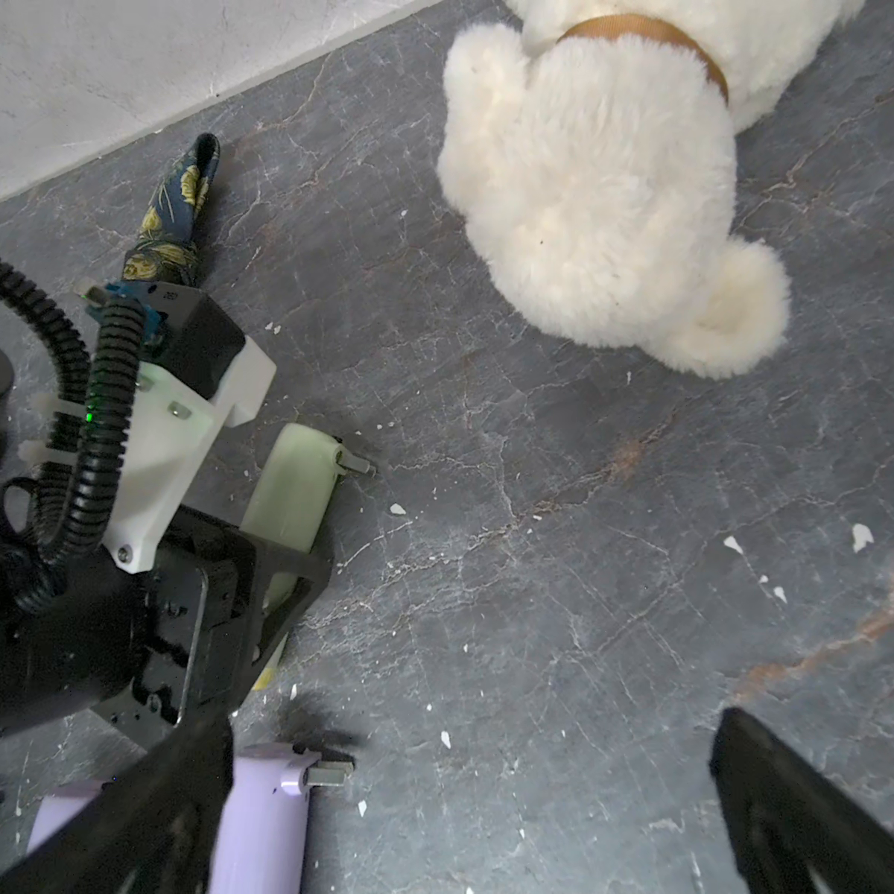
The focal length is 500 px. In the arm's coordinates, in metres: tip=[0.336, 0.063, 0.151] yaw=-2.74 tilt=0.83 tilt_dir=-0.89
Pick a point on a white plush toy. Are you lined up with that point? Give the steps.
White plush toy: at (591, 119)
Spot straight below the gripper: (571, 673)
Offset right in the image ≈ 0.028 m
Offset up in the image ≈ 0.171 m
Image right, in the arm's axes = (cos(yaw), sin(yaw)) = (cos(-2.74), sin(-2.74)) = (-0.920, -0.391)
Image up, in the arm's axes = (-sin(yaw), cos(yaw)) = (0.391, -0.920)
Move = offset right · image right + offset up · image up = 0.028 · (-0.920, -0.391) + 0.171 · (0.391, -0.920) = (0.041, -0.168) m
New position = tip + move = (0.336, 0.063) + (0.041, -0.168) = (0.377, -0.105) m
Distance to move = √(0.041² + (-0.168)²) = 0.173 m
Lined up (within 0.02 m)? 0.173 ≥ 0.02, so no
